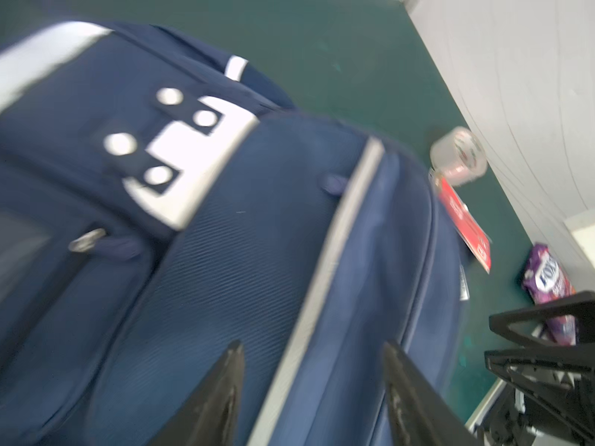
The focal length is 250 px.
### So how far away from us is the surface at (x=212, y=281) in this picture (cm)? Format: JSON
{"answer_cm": 15.3}

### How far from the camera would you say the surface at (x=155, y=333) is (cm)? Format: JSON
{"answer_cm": 14.5}

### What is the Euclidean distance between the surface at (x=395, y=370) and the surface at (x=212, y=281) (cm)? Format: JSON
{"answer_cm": 11.0}

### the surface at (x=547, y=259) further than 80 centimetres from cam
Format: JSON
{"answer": false}

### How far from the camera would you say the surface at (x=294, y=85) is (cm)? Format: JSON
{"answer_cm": 37.2}

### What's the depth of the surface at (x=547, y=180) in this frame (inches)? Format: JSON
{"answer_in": 18.9}

